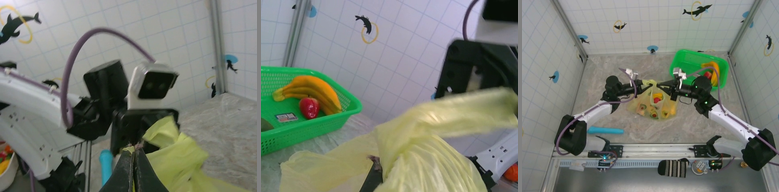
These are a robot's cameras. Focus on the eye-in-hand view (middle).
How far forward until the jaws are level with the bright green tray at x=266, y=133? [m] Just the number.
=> 0.175
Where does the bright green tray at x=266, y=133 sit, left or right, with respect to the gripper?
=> left
